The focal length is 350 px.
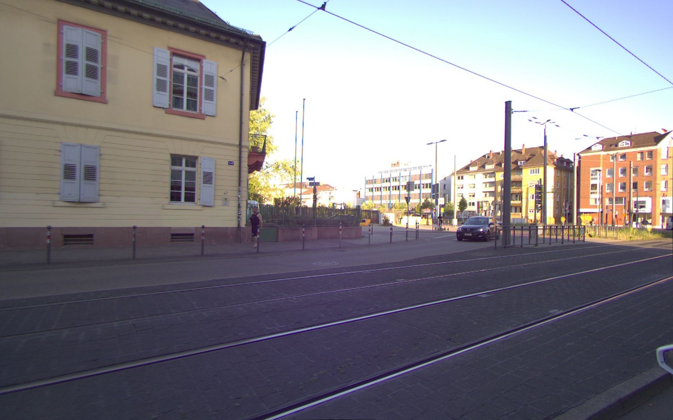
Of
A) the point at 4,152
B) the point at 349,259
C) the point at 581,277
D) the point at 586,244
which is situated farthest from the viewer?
the point at 586,244

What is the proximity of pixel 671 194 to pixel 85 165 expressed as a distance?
97.1 metres

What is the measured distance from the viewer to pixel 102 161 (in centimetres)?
1300

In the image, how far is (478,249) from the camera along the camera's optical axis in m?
13.7

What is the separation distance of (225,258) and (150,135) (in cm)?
651

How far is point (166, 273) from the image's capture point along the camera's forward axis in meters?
8.13

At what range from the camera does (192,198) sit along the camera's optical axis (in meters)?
18.2

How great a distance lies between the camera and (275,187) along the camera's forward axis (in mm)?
61879

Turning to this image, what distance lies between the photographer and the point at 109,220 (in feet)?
43.2

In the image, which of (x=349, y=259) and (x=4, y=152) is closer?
(x=349, y=259)

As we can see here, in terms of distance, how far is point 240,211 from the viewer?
15.8m

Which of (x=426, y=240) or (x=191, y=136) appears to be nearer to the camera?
(x=191, y=136)

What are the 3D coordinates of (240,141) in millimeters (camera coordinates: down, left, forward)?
(-3113, 4491, 15712)

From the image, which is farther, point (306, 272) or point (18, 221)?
point (18, 221)

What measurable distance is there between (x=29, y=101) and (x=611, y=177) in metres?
99.4

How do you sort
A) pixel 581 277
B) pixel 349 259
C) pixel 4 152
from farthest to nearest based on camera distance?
pixel 4 152
pixel 349 259
pixel 581 277

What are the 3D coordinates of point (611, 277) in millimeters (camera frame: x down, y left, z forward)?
(1457, -6401, 8099)

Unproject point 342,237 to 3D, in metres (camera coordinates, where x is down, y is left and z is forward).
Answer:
(1.30, -0.18, 18.99)

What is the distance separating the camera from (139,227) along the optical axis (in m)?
13.7

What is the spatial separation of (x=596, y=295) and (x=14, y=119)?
17.1 m

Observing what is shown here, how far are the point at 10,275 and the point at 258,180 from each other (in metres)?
50.4

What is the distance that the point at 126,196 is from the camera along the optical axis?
13443 millimetres

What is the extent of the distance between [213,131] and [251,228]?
445cm
